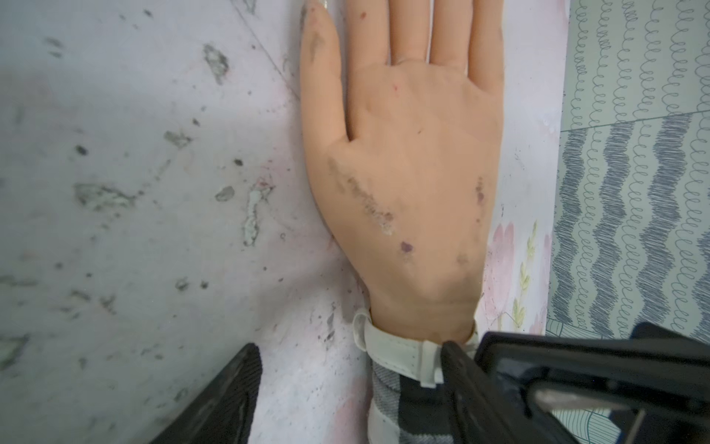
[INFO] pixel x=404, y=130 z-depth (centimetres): 10.0
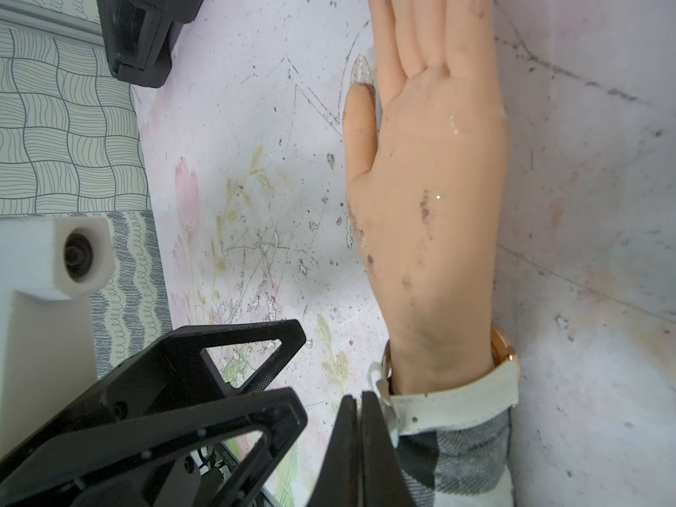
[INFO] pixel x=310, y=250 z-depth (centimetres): 23.1
